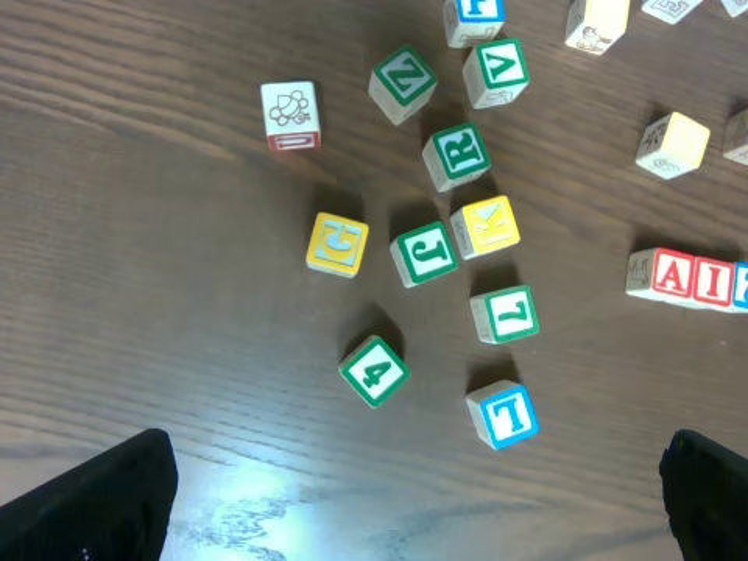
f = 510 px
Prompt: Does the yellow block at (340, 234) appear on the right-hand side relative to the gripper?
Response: No

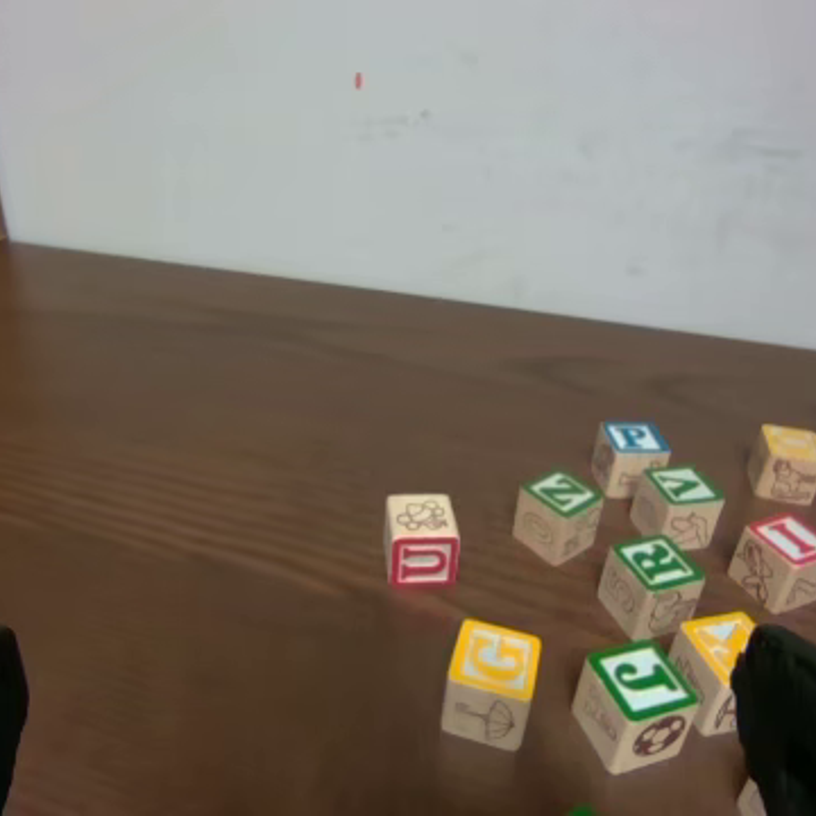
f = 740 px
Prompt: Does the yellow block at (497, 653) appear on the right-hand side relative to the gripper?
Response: Yes

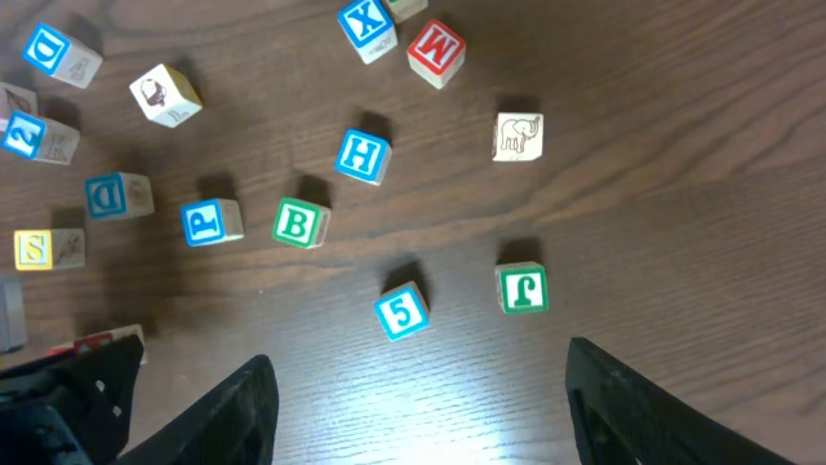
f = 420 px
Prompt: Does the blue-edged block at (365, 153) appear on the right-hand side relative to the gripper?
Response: No

